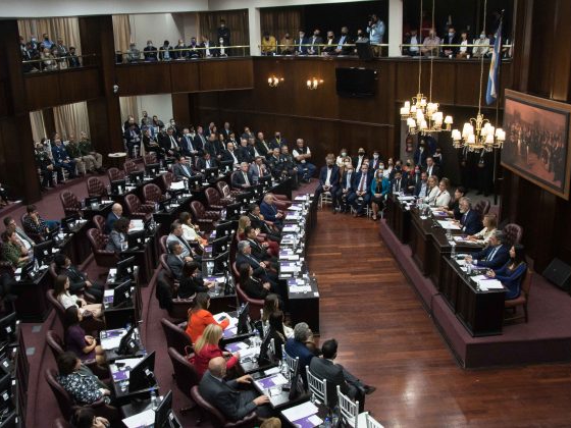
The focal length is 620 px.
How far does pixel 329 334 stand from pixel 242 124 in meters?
14.7

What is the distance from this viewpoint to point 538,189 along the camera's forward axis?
11223 mm

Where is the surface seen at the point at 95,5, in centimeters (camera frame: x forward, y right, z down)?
(1746, -545, -598)

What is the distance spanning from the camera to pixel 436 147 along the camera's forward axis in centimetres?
1723

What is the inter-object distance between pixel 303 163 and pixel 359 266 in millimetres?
7266

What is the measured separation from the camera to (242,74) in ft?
71.8

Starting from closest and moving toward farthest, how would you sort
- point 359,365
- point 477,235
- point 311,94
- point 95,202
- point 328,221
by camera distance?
point 359,365 < point 477,235 < point 95,202 < point 328,221 < point 311,94

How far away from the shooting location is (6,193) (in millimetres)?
15459

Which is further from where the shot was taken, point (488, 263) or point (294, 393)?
point (488, 263)

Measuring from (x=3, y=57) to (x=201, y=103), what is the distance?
10.6 meters

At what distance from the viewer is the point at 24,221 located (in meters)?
11.3

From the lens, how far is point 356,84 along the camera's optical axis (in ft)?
61.3

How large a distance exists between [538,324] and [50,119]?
17.1 metres

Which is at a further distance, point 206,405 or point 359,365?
point 359,365

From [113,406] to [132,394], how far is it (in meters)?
0.24

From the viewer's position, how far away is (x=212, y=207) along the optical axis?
557 inches

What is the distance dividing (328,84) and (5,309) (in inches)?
524

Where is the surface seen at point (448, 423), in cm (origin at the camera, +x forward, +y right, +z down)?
(750, 194, 250)

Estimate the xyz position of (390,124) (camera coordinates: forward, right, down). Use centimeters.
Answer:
(1820, 303, -260)

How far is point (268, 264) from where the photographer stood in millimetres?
10586

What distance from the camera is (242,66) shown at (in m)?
21.8

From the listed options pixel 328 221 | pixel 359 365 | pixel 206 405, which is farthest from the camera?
pixel 328 221
